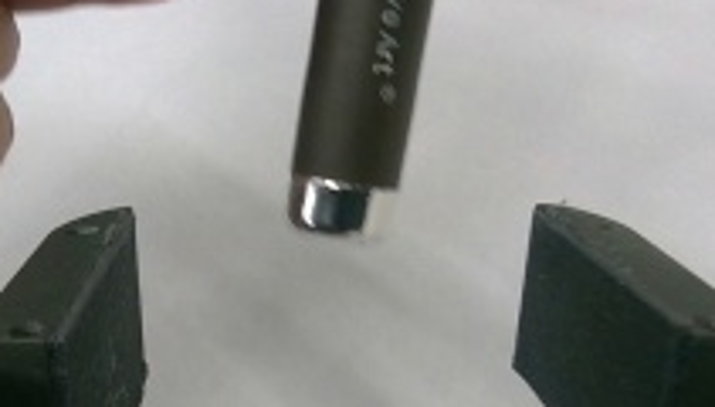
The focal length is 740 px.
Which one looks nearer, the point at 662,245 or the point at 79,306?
the point at 79,306

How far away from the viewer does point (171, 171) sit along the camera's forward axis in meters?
0.261

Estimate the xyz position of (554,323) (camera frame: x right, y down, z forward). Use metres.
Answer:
(0.026, 0.016, 0.101)

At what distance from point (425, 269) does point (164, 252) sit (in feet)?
0.286

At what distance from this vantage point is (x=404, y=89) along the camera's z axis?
0.123 metres

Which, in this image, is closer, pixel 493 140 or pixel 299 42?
pixel 493 140

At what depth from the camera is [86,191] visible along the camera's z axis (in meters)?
0.268

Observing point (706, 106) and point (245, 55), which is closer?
point (706, 106)

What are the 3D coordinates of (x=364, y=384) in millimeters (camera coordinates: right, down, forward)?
(1, 45, 182)

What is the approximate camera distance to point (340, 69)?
0.121 m

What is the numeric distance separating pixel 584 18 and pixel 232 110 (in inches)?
4.80

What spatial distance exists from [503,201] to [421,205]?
0.074 feet

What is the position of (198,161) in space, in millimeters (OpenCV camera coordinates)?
(-57, -15, 259)

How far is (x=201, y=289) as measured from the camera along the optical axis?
21.9 centimetres

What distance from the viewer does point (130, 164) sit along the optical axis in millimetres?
270

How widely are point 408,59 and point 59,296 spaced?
0.228ft

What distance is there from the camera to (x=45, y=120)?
1.011ft

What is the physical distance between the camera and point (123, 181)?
26.5cm

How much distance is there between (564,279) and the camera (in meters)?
0.099

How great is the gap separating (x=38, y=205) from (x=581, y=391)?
9.14 inches

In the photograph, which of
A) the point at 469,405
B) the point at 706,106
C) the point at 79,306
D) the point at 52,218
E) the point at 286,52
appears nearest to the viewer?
the point at 79,306

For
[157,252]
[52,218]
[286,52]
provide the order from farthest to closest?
[286,52] > [52,218] > [157,252]

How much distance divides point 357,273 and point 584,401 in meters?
0.117
